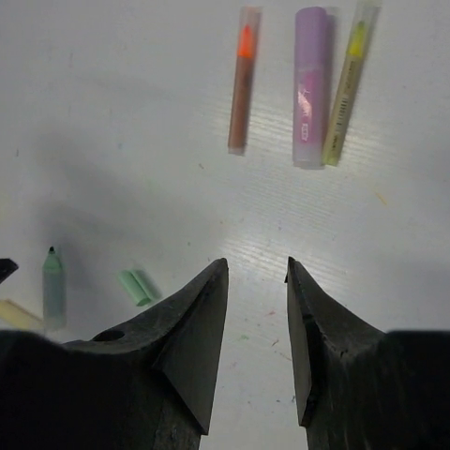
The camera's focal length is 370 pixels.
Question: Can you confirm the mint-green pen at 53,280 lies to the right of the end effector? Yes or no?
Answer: No.

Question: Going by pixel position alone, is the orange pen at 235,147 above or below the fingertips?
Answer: Above.

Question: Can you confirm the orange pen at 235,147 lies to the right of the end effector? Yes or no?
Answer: No.

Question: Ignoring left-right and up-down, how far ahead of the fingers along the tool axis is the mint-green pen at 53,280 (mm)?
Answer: 147

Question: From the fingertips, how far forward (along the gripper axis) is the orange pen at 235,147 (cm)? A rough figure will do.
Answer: 17

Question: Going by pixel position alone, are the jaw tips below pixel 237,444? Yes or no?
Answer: No.

